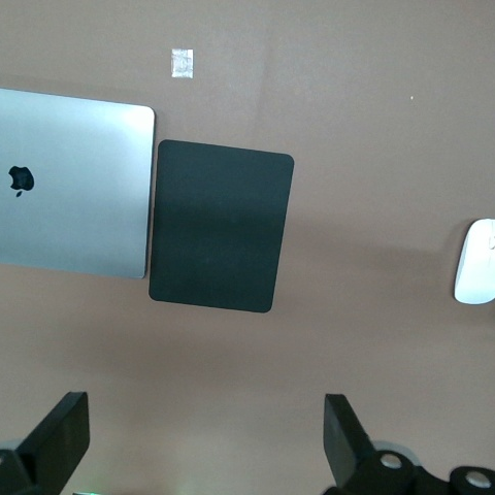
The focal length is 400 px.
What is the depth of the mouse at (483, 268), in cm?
50.7
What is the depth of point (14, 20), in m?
0.436
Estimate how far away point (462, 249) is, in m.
0.502
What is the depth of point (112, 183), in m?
0.477
